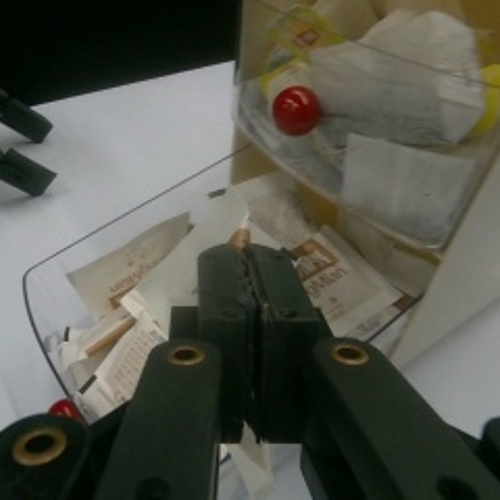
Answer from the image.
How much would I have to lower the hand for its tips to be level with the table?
About 127 millimetres

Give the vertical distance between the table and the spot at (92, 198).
About 0 millimetres

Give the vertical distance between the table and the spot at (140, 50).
About 15 millimetres

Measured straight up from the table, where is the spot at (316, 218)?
About 62 millimetres

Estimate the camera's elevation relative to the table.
About 208 millimetres

